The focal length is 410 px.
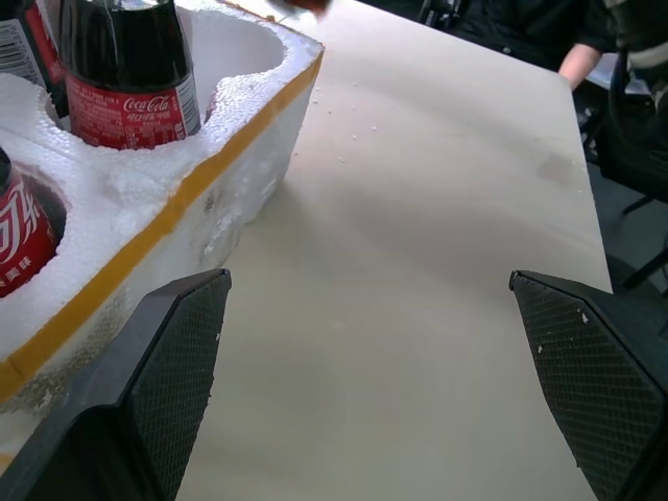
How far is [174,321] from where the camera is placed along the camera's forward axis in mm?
70

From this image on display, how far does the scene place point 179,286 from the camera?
8.3 cm

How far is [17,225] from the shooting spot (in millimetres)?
117

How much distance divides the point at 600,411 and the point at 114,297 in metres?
0.142

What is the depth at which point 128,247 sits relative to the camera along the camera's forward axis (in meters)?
0.136

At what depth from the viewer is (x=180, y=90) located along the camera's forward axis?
167mm

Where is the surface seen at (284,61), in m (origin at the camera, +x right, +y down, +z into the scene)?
(-0.028, -0.107, 0.228)

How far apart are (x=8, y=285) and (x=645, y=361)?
0.151 m

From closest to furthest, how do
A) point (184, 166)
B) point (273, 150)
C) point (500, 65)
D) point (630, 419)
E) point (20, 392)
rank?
1. point (630, 419)
2. point (20, 392)
3. point (184, 166)
4. point (273, 150)
5. point (500, 65)

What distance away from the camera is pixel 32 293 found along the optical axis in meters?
0.114

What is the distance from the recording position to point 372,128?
38.7 centimetres

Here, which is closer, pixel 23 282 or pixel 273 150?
pixel 23 282

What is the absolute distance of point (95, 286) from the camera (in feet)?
0.414

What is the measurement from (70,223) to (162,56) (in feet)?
0.238

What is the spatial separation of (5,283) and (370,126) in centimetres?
32.8

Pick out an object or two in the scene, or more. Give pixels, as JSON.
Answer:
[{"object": "person", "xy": [611, 47]}]

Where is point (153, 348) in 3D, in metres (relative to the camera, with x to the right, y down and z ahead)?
(-0.028, 0.015, 0.064)
